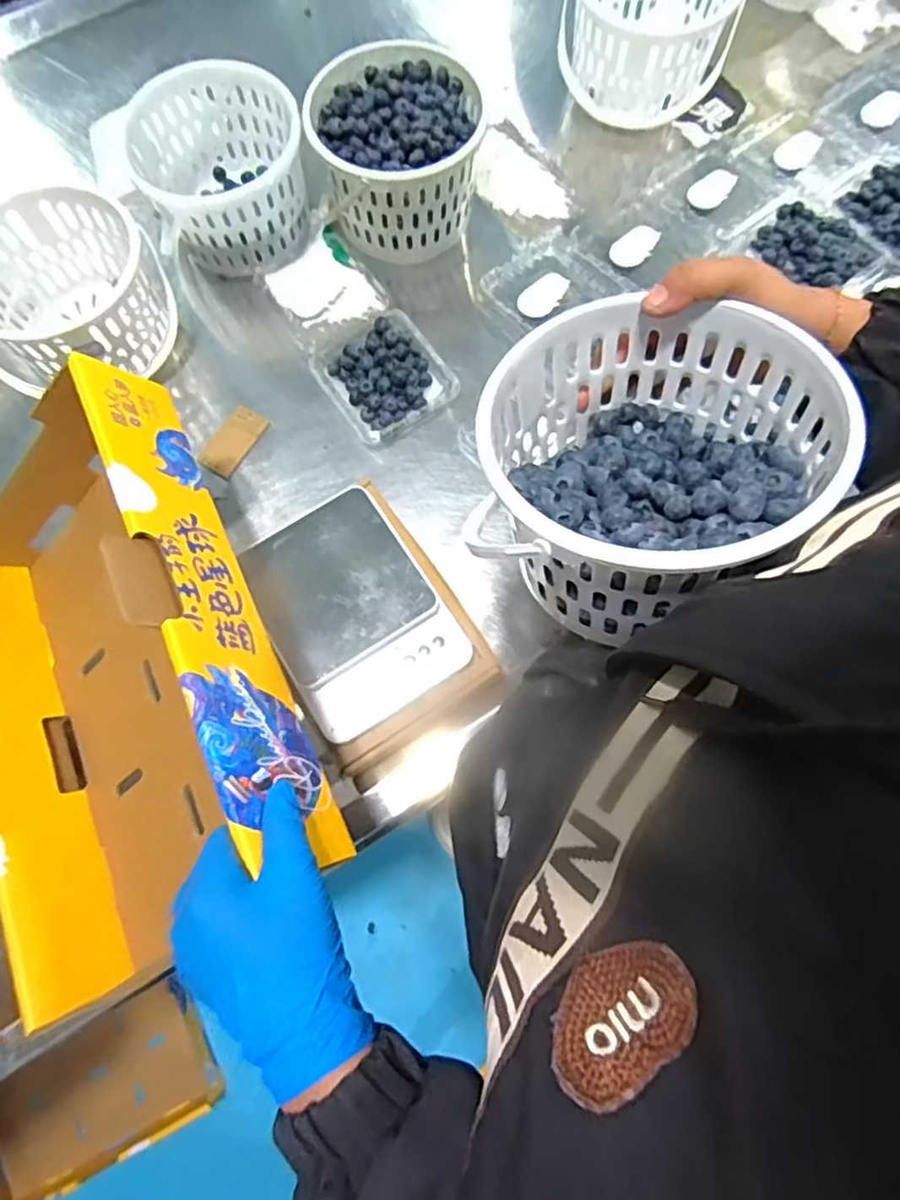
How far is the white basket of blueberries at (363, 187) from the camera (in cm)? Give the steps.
Opposite edges: (393, 40), (393, 264)
True size ~ 23.7 cm
Size in pixels = 264 - 40 = 224 px
Focal length ~ 660 px
Depth = focal length * true size / size in pixels = 660 * 23.7 / 224 = 69.8 cm
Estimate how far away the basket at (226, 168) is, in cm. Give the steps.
Opposite edges: (225, 59), (225, 278)
True size ~ 23.0 cm
Size in pixels = 278 - 59 = 219 px
Depth = focal length * true size / size in pixels = 660 * 23.0 / 219 = 69.3 cm
